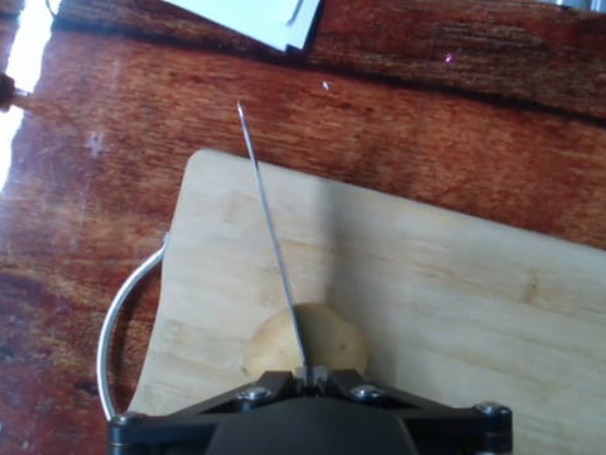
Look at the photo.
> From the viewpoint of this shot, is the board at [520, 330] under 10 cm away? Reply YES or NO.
NO
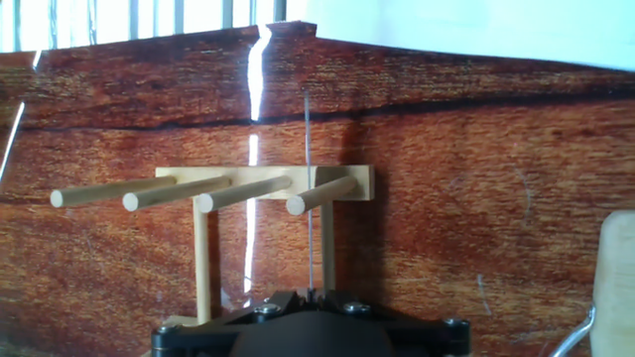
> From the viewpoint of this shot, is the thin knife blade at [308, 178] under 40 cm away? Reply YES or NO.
YES
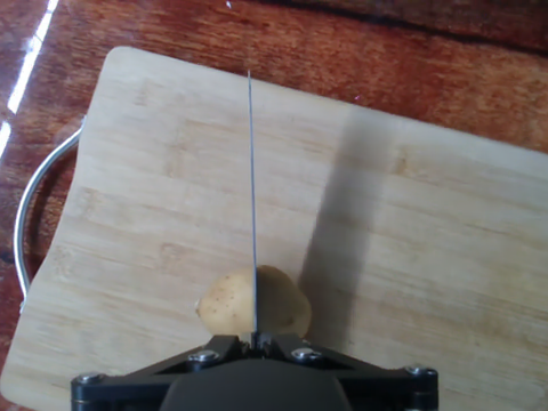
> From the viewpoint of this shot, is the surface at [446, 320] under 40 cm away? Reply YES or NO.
YES
